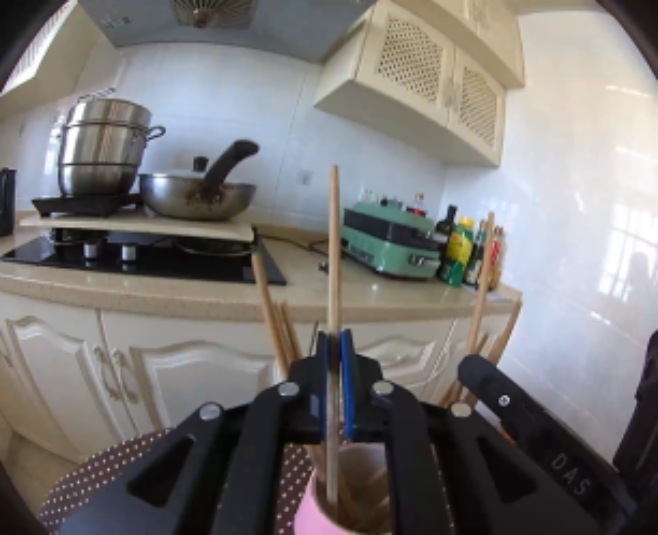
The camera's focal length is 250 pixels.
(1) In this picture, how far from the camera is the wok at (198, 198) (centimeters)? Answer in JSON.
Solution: {"value_cm": 43}
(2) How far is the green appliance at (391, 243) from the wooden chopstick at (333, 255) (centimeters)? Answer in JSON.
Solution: {"value_cm": 53}
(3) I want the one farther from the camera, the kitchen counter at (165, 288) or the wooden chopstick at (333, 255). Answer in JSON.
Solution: {"value": "kitchen counter"}
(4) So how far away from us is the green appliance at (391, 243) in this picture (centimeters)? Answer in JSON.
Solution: {"value_cm": 66}
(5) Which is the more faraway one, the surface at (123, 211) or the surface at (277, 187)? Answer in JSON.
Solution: {"value": "surface at (277, 187)"}
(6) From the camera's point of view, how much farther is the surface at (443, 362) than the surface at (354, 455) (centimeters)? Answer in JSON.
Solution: {"value_cm": 53}
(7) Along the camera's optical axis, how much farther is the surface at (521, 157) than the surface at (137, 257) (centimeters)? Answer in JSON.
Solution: {"value_cm": 35}
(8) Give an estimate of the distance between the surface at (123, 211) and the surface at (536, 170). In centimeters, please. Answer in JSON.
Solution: {"value_cm": 138}
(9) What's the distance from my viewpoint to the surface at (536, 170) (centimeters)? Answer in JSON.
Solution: {"value_cm": 69}
